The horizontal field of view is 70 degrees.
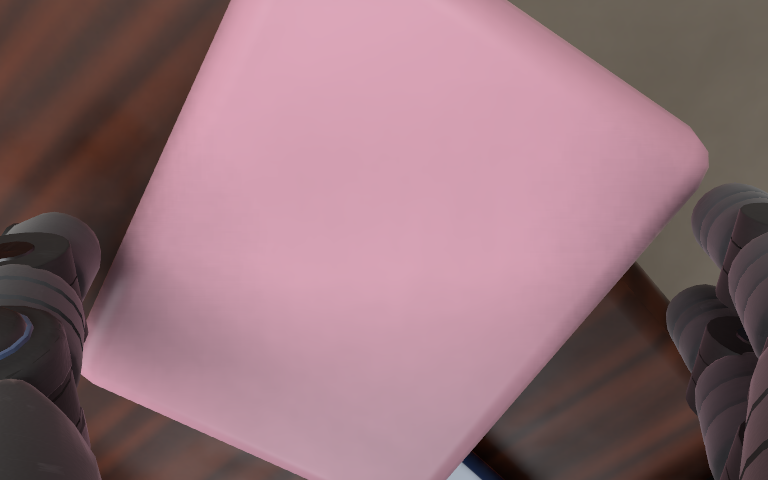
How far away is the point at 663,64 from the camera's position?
0.858m

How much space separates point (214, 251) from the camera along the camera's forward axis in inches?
5.89

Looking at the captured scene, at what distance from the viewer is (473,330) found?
159 mm

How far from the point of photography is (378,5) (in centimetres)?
12.5

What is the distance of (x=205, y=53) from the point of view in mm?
153

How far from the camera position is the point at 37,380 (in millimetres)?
85

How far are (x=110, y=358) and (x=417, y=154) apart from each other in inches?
4.29

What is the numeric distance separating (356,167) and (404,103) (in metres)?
0.020

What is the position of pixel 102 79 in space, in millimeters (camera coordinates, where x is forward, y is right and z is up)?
(156, -79, 45)

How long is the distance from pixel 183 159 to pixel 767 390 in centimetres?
12.9

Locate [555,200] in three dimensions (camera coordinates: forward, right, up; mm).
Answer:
(143, 45, 10)

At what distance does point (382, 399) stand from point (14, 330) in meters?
0.106

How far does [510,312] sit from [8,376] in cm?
11.8

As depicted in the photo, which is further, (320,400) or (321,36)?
(320,400)

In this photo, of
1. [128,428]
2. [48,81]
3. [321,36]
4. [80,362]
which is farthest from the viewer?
[128,428]

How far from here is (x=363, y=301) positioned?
15.5 centimetres

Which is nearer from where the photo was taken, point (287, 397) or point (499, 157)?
point (499, 157)

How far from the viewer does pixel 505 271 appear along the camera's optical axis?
15.1cm

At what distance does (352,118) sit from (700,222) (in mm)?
94

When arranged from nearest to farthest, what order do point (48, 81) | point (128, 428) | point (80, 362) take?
1. point (80, 362)
2. point (48, 81)
3. point (128, 428)

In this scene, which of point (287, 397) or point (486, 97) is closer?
point (486, 97)

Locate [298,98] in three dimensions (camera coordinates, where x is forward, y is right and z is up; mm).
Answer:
(134, -21, 34)

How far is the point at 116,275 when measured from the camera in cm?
15.6
